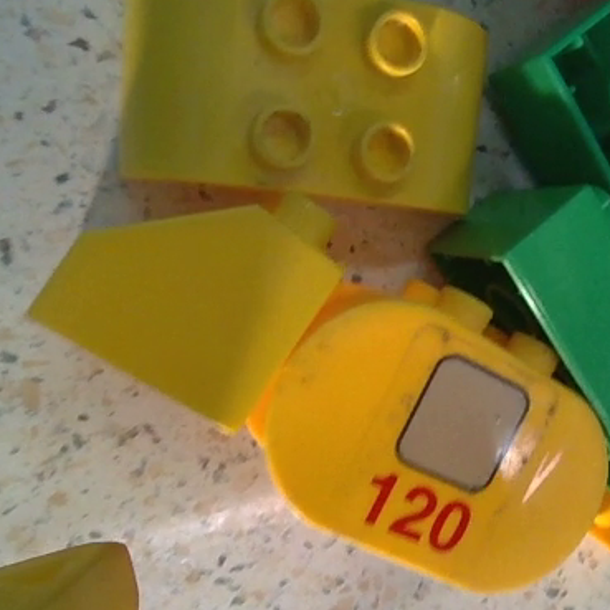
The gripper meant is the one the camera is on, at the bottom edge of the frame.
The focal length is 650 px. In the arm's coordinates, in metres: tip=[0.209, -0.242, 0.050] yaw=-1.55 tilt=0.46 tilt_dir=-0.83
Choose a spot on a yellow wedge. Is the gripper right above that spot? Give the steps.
Yellow wedge: pixel (181, 305)
Going straight down, the gripper lands at: (362, 557)
Offset right in the picture ≈ -0.025 m
Offset up in the picture ≈ 0.041 m
Picture right, in the arm's axes = (cos(yaw), sin(yaw)) = (cos(-1.55), sin(-1.55)) = (0.021, -1.000)
Picture up, in the arm's axes = (-sin(yaw), cos(yaw)) = (1.000, 0.021)
Move = offset right × picture right + offset up × picture up = -0.025 × (0.021, -1.000) + 0.041 × (1.000, 0.021) = (0.040, 0.026) m
Target = tip + move = (0.209, -0.242) + (0.040, 0.026) = (0.249, -0.216) m
Distance to move = √(0.040² + 0.026²) = 0.048 m
Lined up (within 0.02 m)? 0.048 ≥ 0.02, so no
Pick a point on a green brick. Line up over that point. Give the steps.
Green brick: pixel (602, 338)
Going straight down, the gripper lands at: (362, 557)
Offset right in the picture ≈ 0.042 m
Offset up in the picture ≈ 0.032 m
Picture right, in the arm's axes = (cos(yaw), sin(yaw)) = (cos(-1.55), sin(-1.55)) = (0.021, -1.000)
Picture up, in the arm's axes = (-sin(yaw), cos(yaw)) = (1.000, 0.021)
Move = offset right × picture right + offset up × picture up = 0.042 × (0.021, -1.000) + 0.032 × (1.000, 0.021) = (0.033, -0.041) m
Target = tip + move = (0.209, -0.242) + (0.033, -0.041) = (0.242, -0.283) m
Distance to move = √(0.033² + (-0.041)²) = 0.053 m
Already lined up (within 0.02 m)? 0.053 ≥ 0.02, so no
